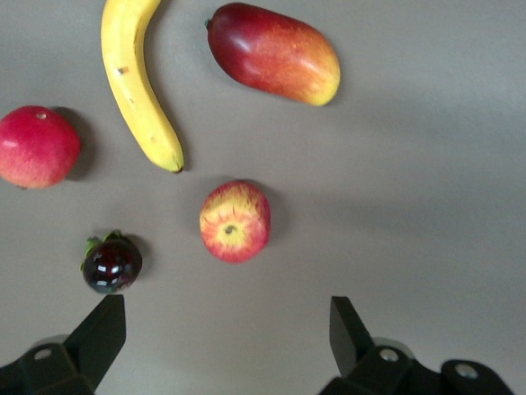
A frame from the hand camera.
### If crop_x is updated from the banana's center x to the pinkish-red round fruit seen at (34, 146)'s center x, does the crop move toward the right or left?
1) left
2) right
1

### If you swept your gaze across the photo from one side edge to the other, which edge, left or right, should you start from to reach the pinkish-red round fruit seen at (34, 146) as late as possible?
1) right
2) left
1

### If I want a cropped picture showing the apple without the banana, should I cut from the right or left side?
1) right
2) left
2

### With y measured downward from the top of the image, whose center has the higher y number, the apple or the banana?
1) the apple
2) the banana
1

